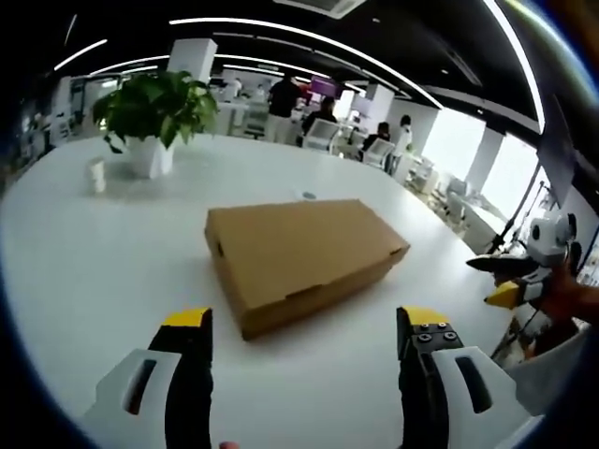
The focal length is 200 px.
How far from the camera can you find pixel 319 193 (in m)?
0.611

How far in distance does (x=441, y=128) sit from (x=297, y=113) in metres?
4.378

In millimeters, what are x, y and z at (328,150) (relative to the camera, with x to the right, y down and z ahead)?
(336, -1137, 2915)

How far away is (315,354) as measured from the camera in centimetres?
21.3

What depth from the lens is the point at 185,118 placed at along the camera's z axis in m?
0.377

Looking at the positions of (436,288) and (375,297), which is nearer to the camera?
(375,297)

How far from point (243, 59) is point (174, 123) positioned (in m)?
6.609

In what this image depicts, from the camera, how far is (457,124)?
3733mm

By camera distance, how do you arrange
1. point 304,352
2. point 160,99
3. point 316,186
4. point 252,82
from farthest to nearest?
1. point 252,82
2. point 316,186
3. point 160,99
4. point 304,352

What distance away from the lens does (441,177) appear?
13.309ft

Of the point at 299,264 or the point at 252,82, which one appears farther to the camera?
the point at 252,82

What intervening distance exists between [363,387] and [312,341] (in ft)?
0.320

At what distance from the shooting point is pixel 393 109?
561.2 centimetres

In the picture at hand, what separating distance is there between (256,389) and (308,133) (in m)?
2.820

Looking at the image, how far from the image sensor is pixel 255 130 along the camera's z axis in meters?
2.813

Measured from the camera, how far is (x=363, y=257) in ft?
0.837

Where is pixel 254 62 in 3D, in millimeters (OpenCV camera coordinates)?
(-1664, -5152, 4606)

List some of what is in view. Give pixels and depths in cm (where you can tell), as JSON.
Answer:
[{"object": "small white cup", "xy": [95, 175]}, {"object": "closed brown cardboard shoe box", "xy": [299, 257], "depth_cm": 22.4}, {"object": "potted green plant", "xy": [154, 117], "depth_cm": 30.5}, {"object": "small dark disc", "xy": [309, 195]}, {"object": "round white table", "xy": [84, 262]}]
